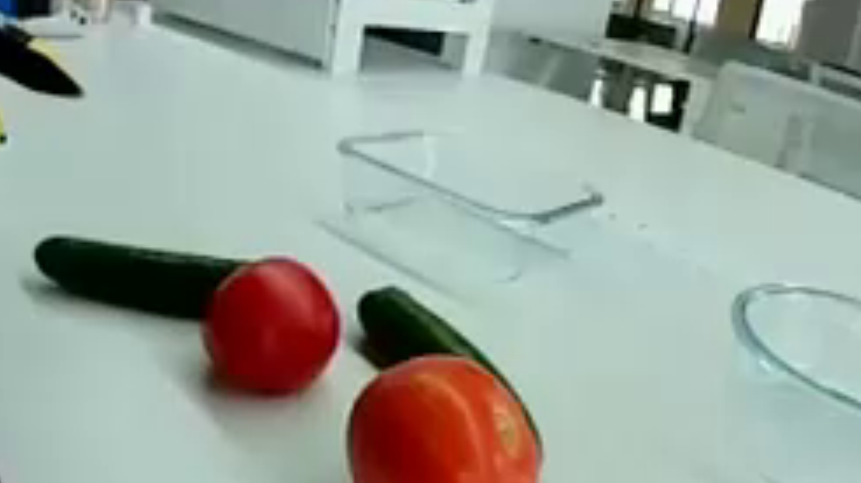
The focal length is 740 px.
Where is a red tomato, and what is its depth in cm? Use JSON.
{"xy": [446, 453], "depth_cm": 25.5}
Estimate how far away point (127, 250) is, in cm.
40.5
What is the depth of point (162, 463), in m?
0.291
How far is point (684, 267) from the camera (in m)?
0.651
